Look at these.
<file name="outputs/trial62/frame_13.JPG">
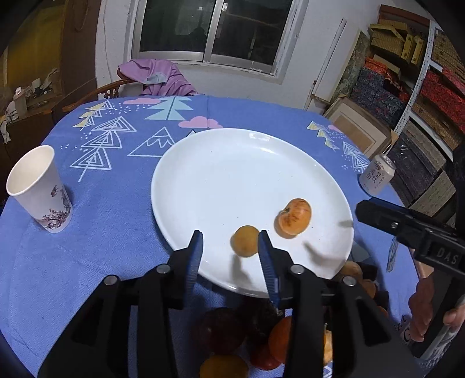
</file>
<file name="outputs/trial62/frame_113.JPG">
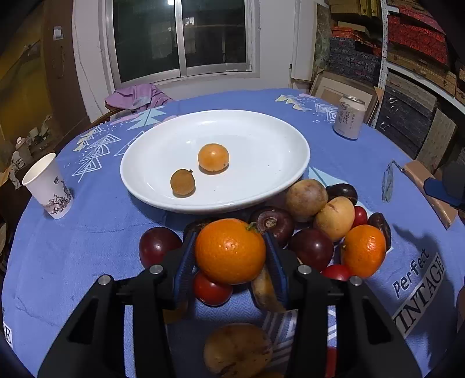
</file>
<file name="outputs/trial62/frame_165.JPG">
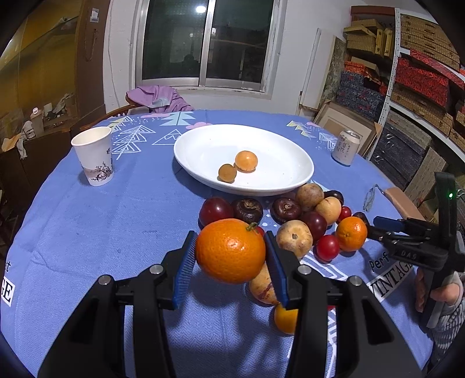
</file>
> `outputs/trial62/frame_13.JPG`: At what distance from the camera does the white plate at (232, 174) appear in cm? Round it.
Looks like 25 centimetres.
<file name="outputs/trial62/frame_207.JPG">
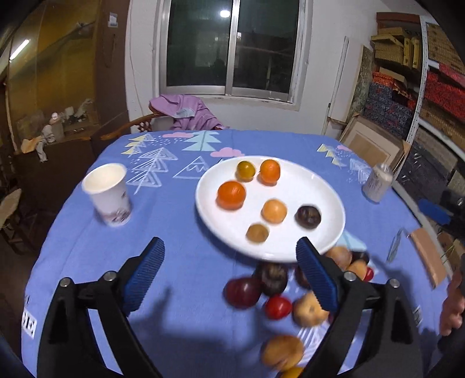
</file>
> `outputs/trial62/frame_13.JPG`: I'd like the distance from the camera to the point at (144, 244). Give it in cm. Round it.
That's 16 centimetres.
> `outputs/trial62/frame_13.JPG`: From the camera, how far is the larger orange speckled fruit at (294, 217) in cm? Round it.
The depth is 18 centimetres.
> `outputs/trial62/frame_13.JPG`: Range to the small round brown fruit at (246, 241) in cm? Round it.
About 16 centimetres from the camera.
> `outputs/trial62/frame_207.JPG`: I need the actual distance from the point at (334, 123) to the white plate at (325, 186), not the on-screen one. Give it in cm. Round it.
Roughly 142 centimetres in a straight line.
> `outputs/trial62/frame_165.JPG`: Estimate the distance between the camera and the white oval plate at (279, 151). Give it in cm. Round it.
Depth: 38 centimetres.
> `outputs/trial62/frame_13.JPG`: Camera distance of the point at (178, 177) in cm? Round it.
Estimated at 21 centimetres.
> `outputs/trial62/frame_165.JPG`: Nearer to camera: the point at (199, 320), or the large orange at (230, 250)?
The large orange at (230, 250) is closer.
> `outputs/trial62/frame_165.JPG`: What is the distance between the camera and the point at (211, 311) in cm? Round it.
The camera is 14 centimetres from the point at (211, 311).
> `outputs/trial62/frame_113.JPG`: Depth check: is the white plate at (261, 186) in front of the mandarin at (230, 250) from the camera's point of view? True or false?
False.
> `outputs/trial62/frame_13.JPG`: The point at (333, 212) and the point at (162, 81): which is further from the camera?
The point at (162, 81).
